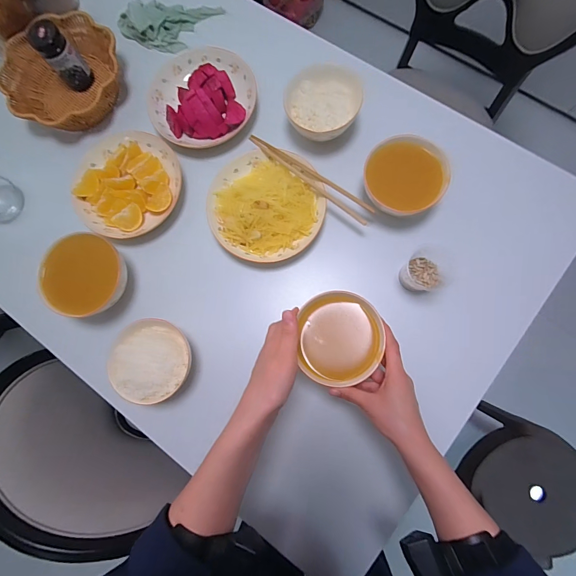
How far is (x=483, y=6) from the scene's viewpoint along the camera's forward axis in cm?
82.7

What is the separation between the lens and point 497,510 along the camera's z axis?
80.1cm

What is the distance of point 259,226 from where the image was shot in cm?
55.2

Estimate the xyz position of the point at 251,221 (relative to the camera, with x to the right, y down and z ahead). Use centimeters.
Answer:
(-6.4, -11.6, 55.2)

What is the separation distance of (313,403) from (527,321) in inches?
15.37

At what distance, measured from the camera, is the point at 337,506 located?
0.520m

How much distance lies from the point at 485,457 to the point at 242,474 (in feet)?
2.632

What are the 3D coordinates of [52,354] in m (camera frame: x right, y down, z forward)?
(-0.460, 0.129, 0.602)

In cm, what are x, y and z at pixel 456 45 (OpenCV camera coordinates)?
(47.4, -68.5, 92.6)

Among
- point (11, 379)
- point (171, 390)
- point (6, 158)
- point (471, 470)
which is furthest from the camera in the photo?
point (471, 470)

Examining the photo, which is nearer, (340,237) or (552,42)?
(340,237)

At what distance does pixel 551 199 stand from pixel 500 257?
12.7 cm

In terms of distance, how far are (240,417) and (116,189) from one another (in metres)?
0.506

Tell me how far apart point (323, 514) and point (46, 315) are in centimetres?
61.0

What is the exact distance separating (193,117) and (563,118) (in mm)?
1840

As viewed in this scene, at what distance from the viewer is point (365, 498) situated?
521 mm

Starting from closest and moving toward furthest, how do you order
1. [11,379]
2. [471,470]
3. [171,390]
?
[171,390], [11,379], [471,470]

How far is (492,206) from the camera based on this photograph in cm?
59.0

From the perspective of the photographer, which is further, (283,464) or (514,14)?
(514,14)

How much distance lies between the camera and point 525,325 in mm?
542

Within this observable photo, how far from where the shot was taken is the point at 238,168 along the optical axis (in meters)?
0.593

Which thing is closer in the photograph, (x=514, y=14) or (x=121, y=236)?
(x=121, y=236)

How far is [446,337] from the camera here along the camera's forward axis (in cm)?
56.5
